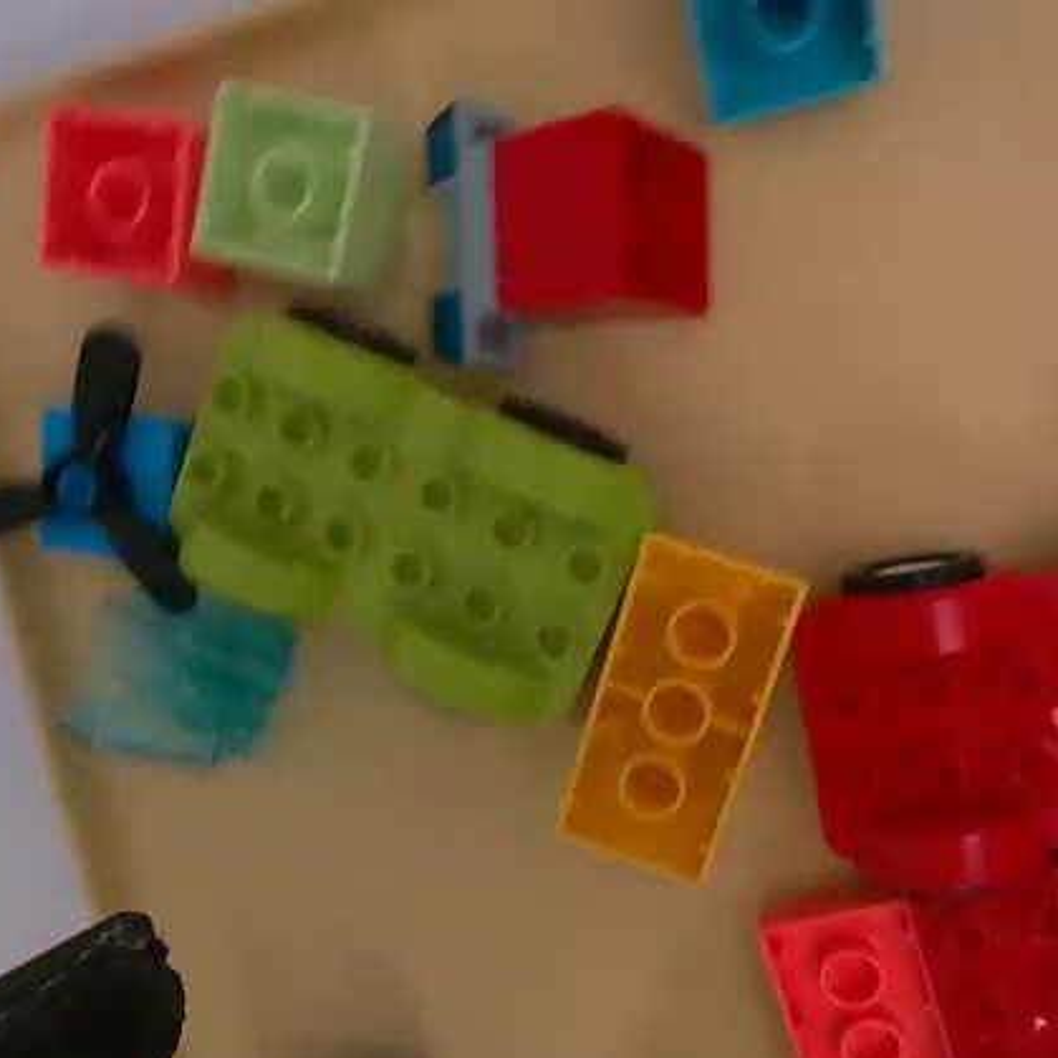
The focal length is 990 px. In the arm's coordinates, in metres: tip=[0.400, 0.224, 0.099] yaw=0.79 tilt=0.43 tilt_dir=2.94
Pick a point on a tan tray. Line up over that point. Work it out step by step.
Tan tray: pixel (443, 872)
Where the gripper would land: (778, 719)
Gap right in the picture: about -0.079 m
Gap up in the picture: about -0.040 m
Picture right, in the arm's axes = (cos(yaw), sin(yaw)) = (cos(0.79), sin(0.79)) = (0.704, 0.710)
Picture up, in the arm's axes = (-sin(yaw), cos(yaw)) = (-0.710, 0.704)
Move = gap right * picture right + gap up * picture up = -0.079 * (0.704, 0.710) + (-0.040) * (-0.710, 0.704) = (-0.027, -0.084) m
Goal = tip + move = (0.400, 0.224) + (-0.027, -0.084) = (0.373, 0.140) m
Length of the move = sqrt((-0.027)^2 + (-0.084)^2) = 0.088 m
Already lined up (within 0.02 m)? 0.088 >= 0.02, so no
